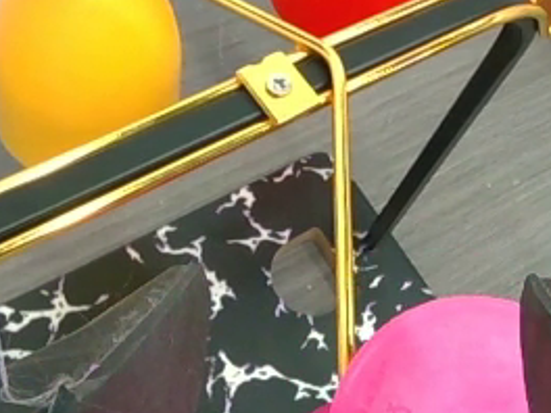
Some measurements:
What's the difference between how far the spot at (x=257, y=69) is and how far the spot at (x=80, y=386) is from the camera?
Options: 7.9 centimeters | 13.7 centimeters
13.7 centimeters
If you stretched a string from the spot at (x=257, y=69) straight to the spot at (x=389, y=374), how long would it be?
Options: 4.6 centimeters | 2.2 centimeters | 9.3 centimeters
9.3 centimeters
Is the spot at (x=40, y=343) in excess of 20 centimeters from the lens?
Options: No | Yes
Yes
Distance, the spot at (x=303, y=343) to the spot at (x=78, y=209)?
Options: 28.1 centimeters | 51.5 centimeters
28.1 centimeters
depth of the spot at (x=510, y=276)
Options: 23.6 centimeters | 53.2 centimeters | 35.4 centimeters
53.2 centimeters
